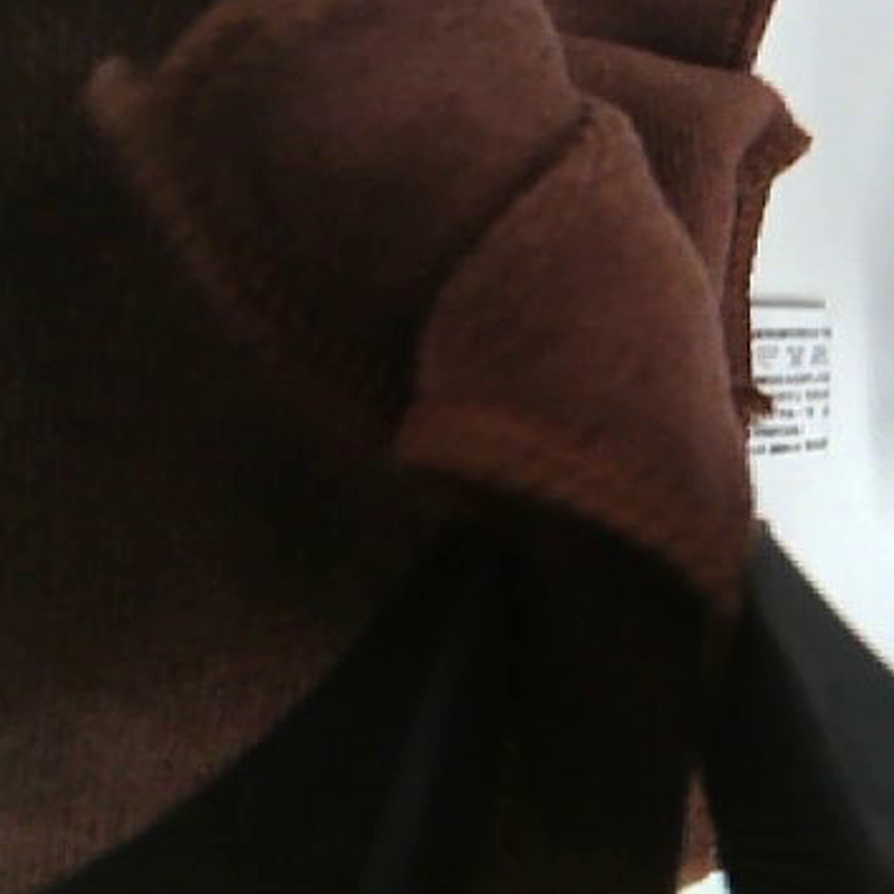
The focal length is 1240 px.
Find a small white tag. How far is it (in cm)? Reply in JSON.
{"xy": [789, 327], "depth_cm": 20.3}
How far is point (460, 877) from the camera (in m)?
0.10
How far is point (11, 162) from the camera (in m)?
0.13
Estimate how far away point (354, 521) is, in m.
0.14
